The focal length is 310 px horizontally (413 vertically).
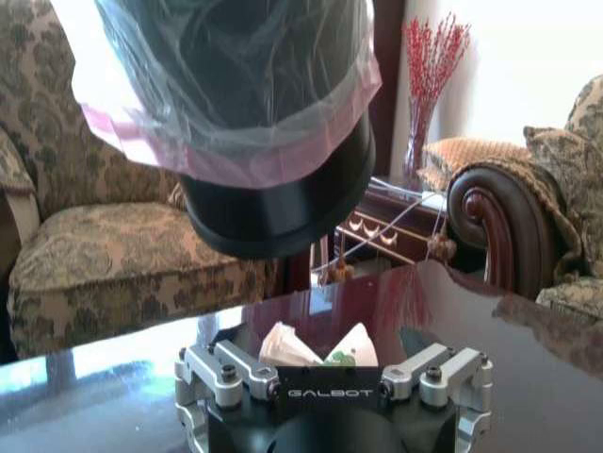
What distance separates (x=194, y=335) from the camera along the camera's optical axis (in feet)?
1.106

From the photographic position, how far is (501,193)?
945 millimetres

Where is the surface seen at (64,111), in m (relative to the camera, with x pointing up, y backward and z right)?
(0.300, -1.016, -0.806)

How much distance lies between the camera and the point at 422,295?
49.9 centimetres

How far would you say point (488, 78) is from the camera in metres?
1.790

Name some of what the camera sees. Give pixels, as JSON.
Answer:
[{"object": "trash bin", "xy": [273, 189]}, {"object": "white paper wad", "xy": [287, 346]}]

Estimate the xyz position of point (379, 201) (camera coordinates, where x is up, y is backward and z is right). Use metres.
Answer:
(0.109, -1.495, 0.362)

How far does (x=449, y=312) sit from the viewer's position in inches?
18.05

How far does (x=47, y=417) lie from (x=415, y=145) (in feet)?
6.714

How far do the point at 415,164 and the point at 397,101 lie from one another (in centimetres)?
55.2

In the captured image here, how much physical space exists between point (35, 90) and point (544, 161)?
1650mm

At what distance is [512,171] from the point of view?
94.8 centimetres

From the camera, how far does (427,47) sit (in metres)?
1.943

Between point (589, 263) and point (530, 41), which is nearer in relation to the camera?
point (589, 263)

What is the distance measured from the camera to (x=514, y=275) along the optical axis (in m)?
0.922

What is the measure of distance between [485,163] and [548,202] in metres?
0.193

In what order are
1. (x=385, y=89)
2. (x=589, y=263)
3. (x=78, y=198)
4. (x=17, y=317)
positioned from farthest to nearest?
(x=385, y=89), (x=78, y=198), (x=589, y=263), (x=17, y=317)

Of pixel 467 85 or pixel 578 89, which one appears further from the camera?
pixel 467 85
